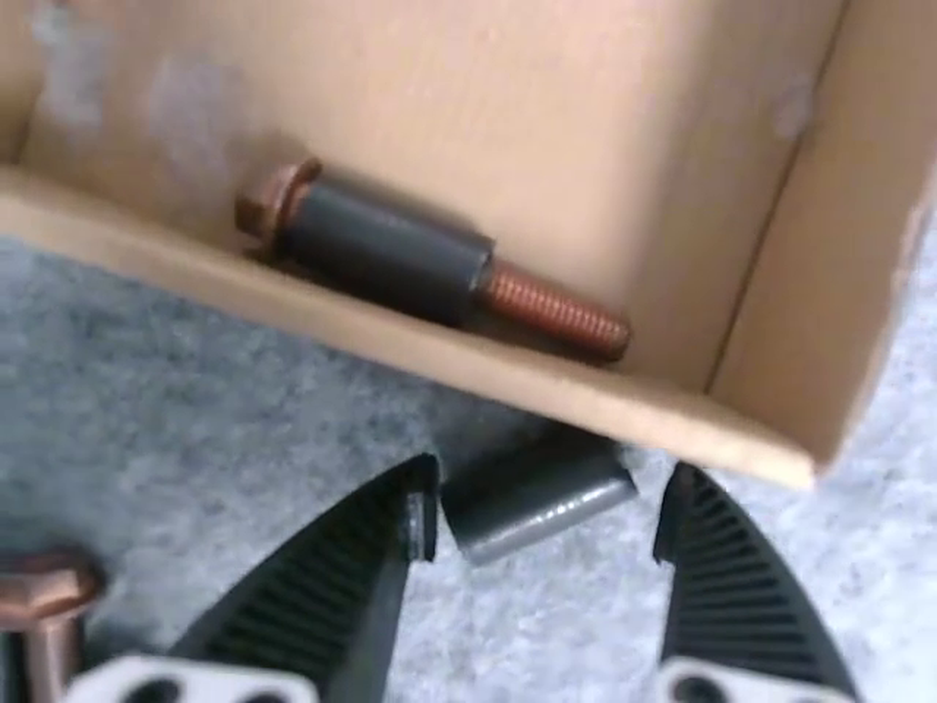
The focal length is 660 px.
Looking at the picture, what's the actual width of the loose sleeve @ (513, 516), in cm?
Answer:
1.9 cm
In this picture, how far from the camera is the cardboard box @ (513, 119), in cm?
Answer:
13.2 cm
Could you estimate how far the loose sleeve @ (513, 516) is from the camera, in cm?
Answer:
12.5 cm
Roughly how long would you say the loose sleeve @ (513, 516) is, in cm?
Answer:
3.6 cm
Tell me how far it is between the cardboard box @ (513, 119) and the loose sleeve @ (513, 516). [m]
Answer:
0.078 m
